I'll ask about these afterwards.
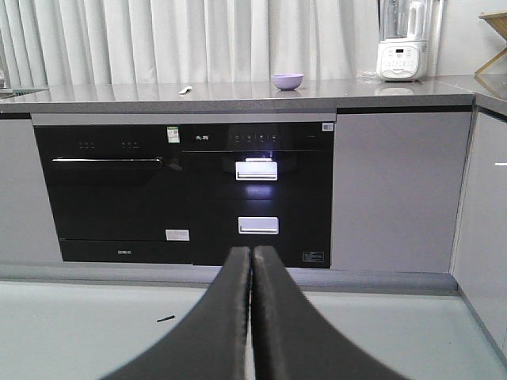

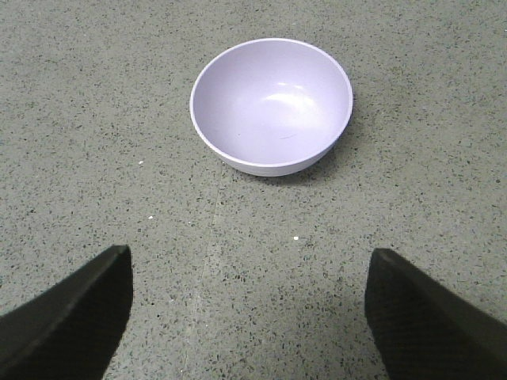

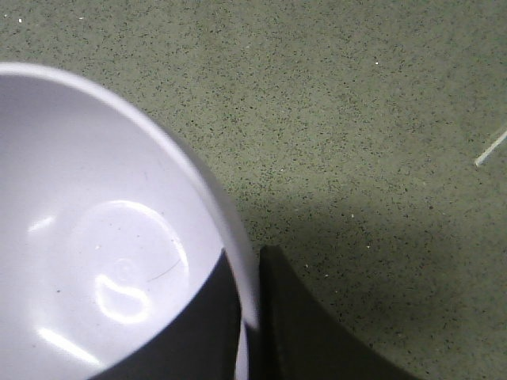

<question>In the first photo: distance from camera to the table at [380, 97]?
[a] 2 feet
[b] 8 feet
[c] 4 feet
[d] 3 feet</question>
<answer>[c] 4 feet</answer>
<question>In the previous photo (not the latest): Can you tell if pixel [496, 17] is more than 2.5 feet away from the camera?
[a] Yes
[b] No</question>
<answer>[b] No</answer>
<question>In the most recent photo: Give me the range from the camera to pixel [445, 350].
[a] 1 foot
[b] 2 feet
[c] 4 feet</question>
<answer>[a] 1 foot</answer>
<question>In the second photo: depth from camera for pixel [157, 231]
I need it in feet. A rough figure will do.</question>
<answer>1 foot.</answer>
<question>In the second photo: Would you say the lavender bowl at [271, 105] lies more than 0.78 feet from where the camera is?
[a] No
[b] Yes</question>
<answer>[b] Yes</answer>
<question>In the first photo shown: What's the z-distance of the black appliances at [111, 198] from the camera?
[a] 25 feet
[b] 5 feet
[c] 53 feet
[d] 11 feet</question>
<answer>[b] 5 feet</answer>
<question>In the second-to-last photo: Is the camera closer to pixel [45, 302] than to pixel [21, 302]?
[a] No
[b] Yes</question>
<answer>[b] Yes</answer>
